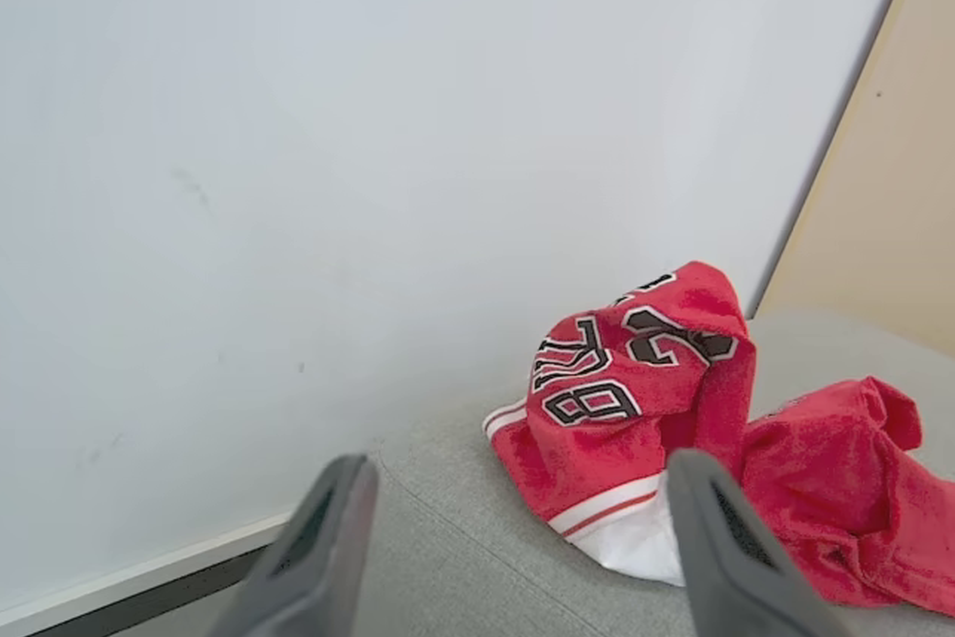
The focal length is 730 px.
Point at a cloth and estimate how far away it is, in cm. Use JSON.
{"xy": [639, 389], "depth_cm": 42.1}
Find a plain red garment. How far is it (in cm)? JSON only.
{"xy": [896, 538], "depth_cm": 39.0}
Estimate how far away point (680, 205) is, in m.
1.179
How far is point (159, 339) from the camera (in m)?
0.585
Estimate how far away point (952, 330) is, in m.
1.366
